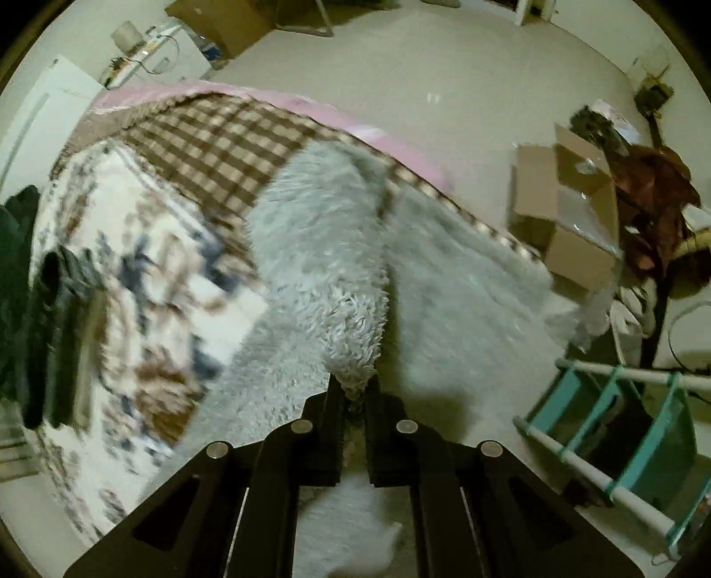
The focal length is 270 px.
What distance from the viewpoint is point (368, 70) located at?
710mm

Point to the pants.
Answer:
(320, 249)

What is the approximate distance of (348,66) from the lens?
2.370ft

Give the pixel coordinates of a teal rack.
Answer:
(622,449)

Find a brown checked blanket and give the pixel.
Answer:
(213, 147)

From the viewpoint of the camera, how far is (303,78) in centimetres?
74.6
